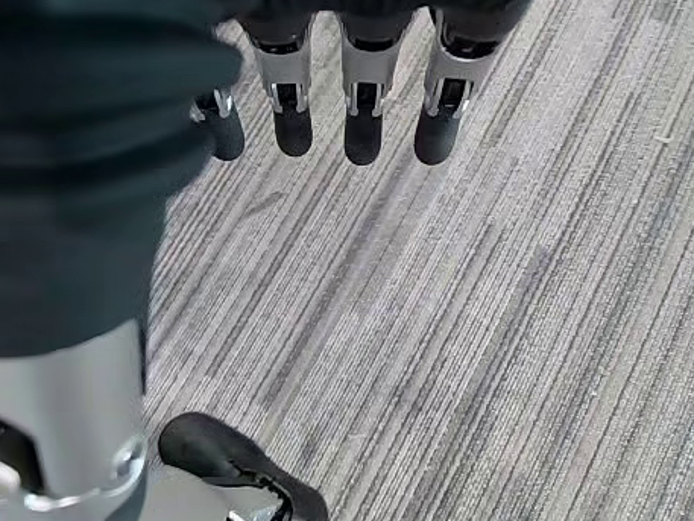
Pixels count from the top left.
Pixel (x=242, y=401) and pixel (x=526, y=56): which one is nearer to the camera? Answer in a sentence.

Out of pixel (x=242, y=401) and pixel (x=526, y=56), closest to the camera is pixel (x=242, y=401).

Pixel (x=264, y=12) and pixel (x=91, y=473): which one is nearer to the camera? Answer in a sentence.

Out of pixel (x=264, y=12) and pixel (x=91, y=473), closest to the camera is pixel (x=264, y=12).

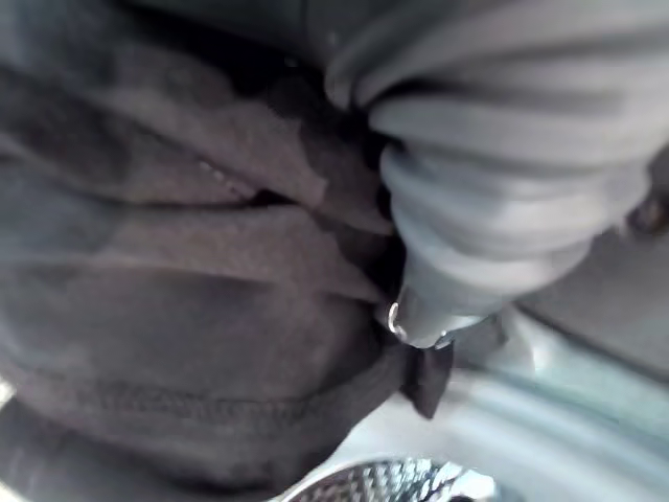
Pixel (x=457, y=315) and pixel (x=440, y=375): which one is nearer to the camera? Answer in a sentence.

Out of pixel (x=457, y=315) and pixel (x=440, y=375), closest to the camera is pixel (x=457, y=315).

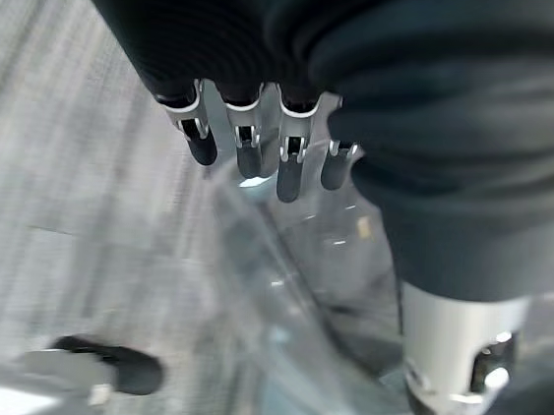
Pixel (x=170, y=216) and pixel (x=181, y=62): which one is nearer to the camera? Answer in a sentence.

Out of pixel (x=170, y=216) and pixel (x=181, y=62), closest to the camera is pixel (x=181, y=62).

